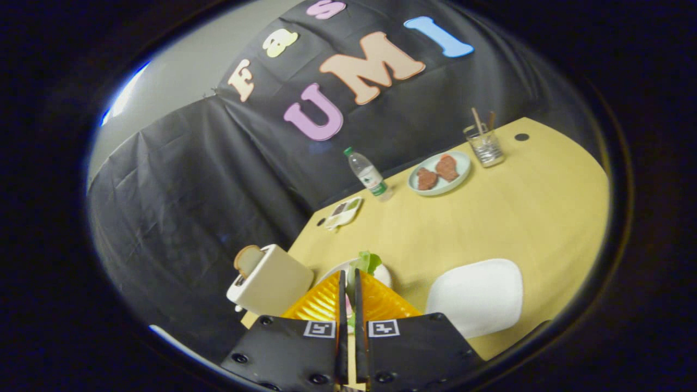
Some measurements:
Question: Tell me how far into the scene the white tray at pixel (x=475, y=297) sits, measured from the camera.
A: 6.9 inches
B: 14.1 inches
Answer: A

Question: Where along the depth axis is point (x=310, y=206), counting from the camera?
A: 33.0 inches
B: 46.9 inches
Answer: B

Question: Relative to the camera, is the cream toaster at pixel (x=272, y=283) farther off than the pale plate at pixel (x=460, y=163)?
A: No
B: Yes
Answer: A

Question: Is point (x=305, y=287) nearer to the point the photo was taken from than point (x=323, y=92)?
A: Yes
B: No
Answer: A

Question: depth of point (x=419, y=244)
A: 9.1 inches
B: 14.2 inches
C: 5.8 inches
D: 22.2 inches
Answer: B

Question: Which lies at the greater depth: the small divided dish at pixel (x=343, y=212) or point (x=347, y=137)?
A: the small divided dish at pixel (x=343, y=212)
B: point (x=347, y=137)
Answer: B

